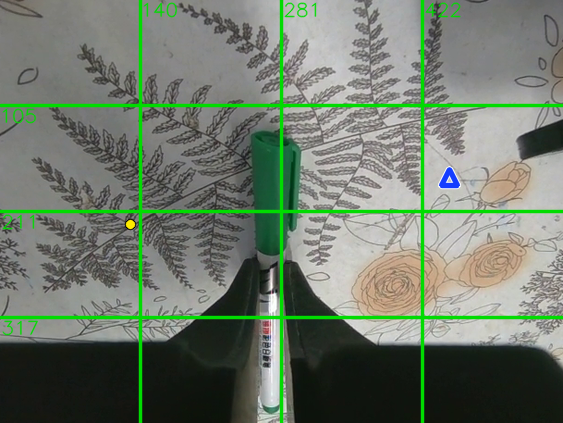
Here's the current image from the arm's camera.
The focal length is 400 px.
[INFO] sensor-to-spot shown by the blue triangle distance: 5.5 inches.
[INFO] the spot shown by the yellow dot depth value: 5.3 inches.
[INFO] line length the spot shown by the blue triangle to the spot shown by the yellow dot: 4.4 inches.
